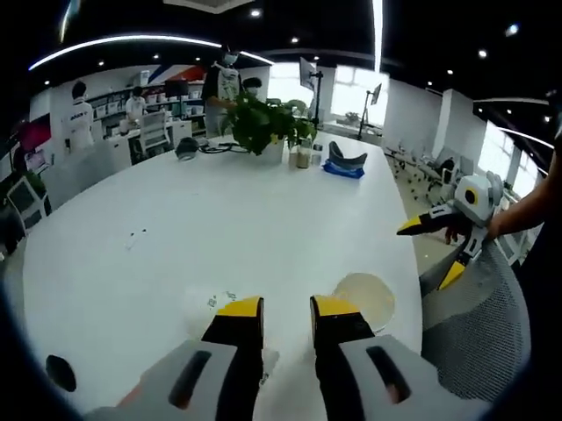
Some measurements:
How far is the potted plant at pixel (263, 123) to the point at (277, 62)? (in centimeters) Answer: roughly 594.5cm
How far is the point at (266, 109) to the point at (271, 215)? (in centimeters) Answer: roughly 42.4cm
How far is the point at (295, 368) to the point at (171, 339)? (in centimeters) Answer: roughly 17.1cm
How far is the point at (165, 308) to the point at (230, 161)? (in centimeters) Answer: roughly 66.3cm
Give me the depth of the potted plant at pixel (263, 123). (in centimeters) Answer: roughly 60.1cm
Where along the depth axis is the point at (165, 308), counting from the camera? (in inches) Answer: roughly 8.4in
